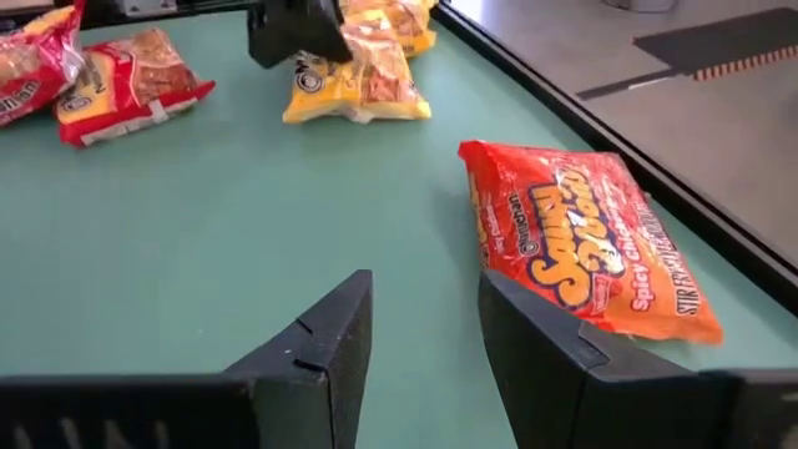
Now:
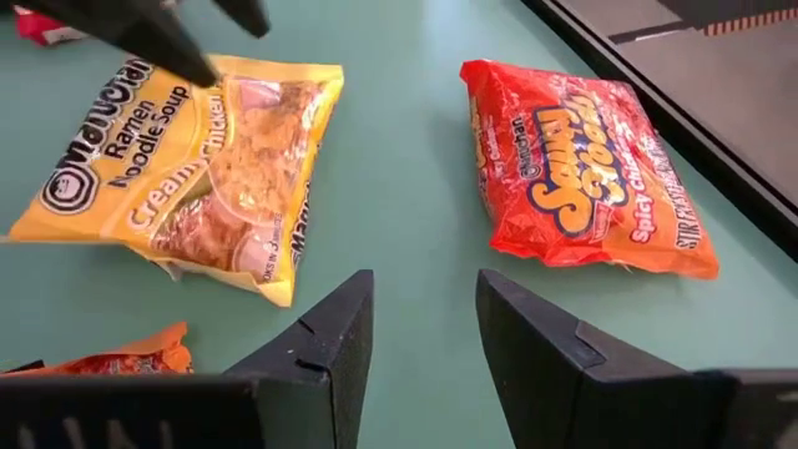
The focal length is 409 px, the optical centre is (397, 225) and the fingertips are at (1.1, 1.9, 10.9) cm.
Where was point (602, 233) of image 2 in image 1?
[603, 304]
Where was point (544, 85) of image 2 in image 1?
[536, 163]
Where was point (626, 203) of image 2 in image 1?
[623, 274]
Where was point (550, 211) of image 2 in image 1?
[550, 286]
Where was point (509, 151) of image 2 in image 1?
[508, 227]
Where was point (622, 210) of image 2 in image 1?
[620, 280]
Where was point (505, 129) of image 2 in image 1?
[503, 206]
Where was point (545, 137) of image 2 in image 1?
[541, 214]
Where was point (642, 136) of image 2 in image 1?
[634, 205]
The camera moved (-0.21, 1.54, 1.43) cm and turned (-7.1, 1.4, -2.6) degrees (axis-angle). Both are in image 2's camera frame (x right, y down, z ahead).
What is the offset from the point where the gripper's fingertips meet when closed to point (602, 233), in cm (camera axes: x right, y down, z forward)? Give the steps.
Match in image 1: (603, 304)
Lens distortion: small
With the camera's turn undone = (603, 304) rotated by (7.1, -1.4, 2.6) degrees = (585, 261)
Shift in y = 261 − 233 = 28 px
Pixels from centre = 261 − 225 = 36 px
Depth = (focal length × move down − pixels from centre × move ahead) / shift = (409 × 1.54 − 36 × 1.43) / 28 = (629.86 − 51.48) / 28 = 578.38 / 28 = 20.7 cm
Right of the camera = (x − centre x) × depth / focal length = (602 − 397) × 20.7 / 409 = 10.4 cm
Down from the camera = (y − centre y) × depth / focal length = (233 − 225) × 20.7 / 409 = 0.4 cm
Offset = (right, down, depth) − fingertips = (10.4, 0.4, 20.7) − (1.1, 1.9, 10.9) = (9.3, -1.5, 9.8) cm
Would the fingertips close on that exact spot? no
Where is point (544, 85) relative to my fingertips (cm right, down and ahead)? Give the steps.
Match in image 1: (536, 163)
Lens distortion: small
With the camera's turn undone = (536, 163) rotated by (7.1, -1.4, 2.6) degrees = (532, 117)
Shift in y = 117 − 85 = 32 px
Pixels from centre = 117 − 225 = -108 px
Depth = (focal length × move down − pixels from centre × move ahead) / shift = (409 × 1.54 − (-108) × 1.43) / 32 = (629.86 − (-154.44)) / 32 = 784.3 / 32 = 24.5 cm
Right of the camera = (x − centre x) × depth / focal length = (544 − 397) × 24.5 / 409 = 8.8 cm
Down from the camera = (y − centre y) × depth / focal length = (85 − 225) × 24.5 / 409 = -8.4 cm
Offset = (right, down, depth) − fingertips = (8.8, -8.4, 24.5) − (1.1, 1.9, 10.9) = (7.7, -10.3, 13.6) cm
Would the fingertips close on that exact spot? no
